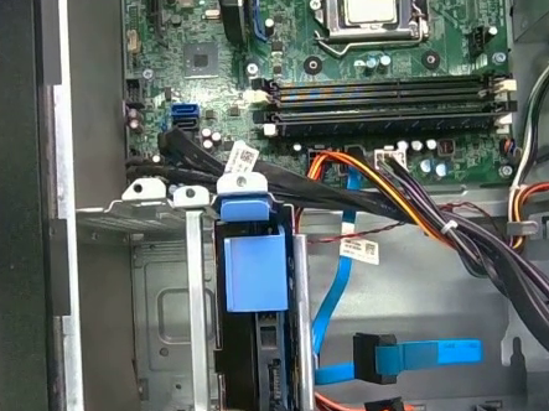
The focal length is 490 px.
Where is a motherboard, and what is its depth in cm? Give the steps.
Pixel: (294, 50)
Endpoints: (125, 64), (508, 64)
Size in pixels = 508 - 125 = 383 px
True size ≈ 24.4 cm
Distance = focal length * true size / size in pixels = 490 * 24.4 / 383 = 31.2 cm
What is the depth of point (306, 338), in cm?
18.1
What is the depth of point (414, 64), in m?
0.312
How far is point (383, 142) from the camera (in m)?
0.304
